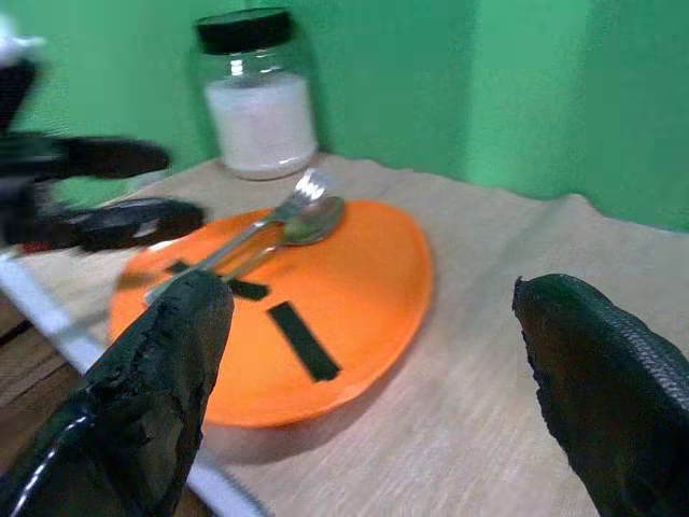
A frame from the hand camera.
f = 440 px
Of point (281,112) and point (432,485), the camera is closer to point (432,485).
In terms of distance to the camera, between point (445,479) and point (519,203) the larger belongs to point (519,203).
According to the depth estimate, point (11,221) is 21.4 centimeters from the camera.
